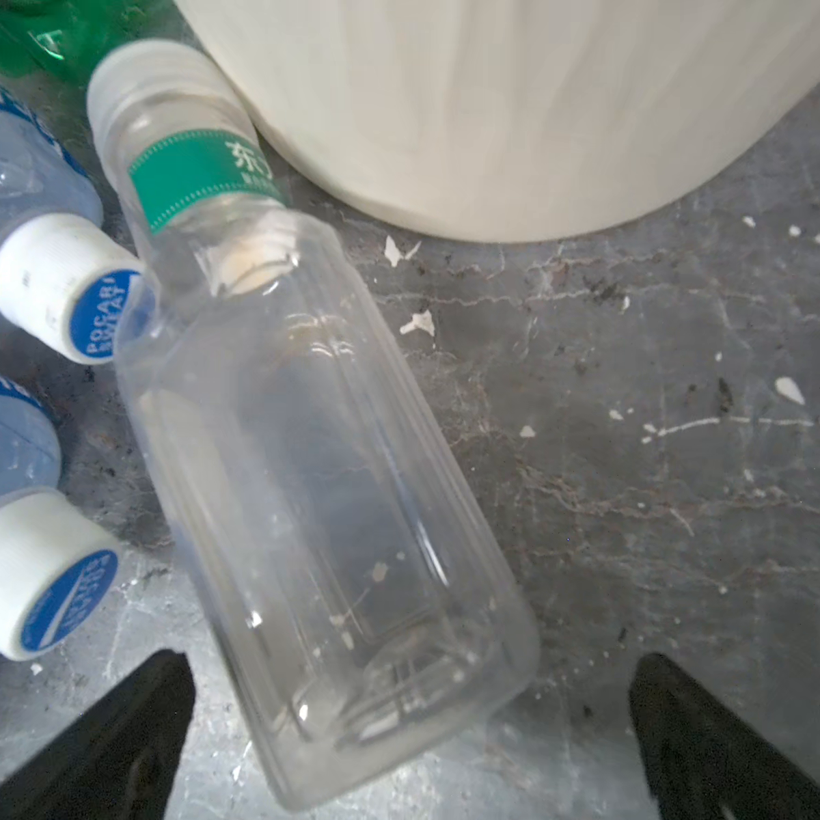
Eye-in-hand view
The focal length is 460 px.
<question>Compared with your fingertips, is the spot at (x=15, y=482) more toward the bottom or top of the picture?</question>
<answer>top</answer>
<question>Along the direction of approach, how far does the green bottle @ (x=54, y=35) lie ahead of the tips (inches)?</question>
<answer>4.4 inches</answer>
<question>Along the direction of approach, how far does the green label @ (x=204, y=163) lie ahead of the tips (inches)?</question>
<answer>2.3 inches</answer>
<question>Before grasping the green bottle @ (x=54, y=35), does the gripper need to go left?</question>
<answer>yes</answer>
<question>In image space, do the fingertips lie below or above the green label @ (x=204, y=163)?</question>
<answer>below</answer>
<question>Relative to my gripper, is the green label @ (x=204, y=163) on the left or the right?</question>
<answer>left</answer>
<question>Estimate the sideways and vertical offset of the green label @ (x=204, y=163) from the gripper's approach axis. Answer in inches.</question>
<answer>1.8 inches to the left; 3.4 inches up</answer>
